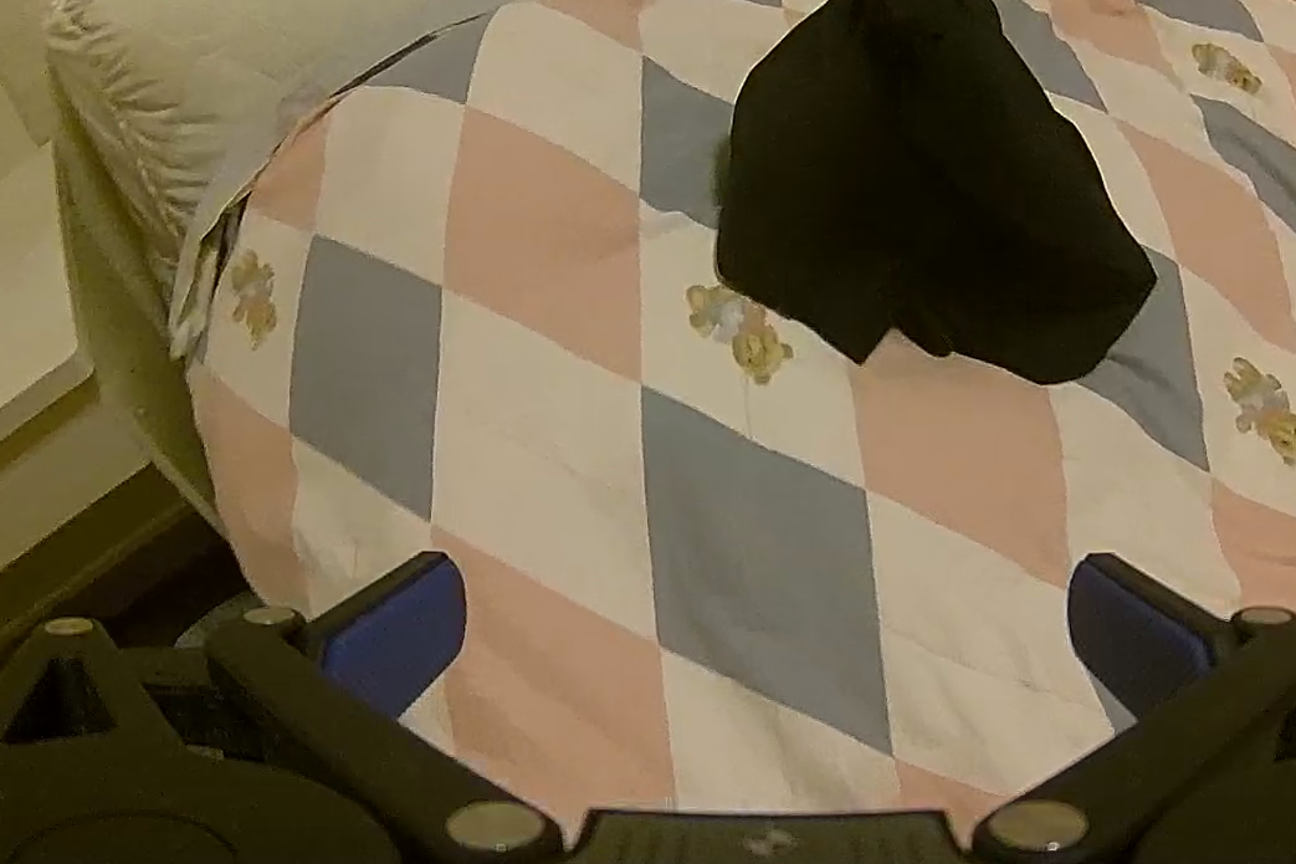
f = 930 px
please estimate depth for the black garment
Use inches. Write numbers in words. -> twenty inches
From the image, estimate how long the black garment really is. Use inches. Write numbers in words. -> eleven inches
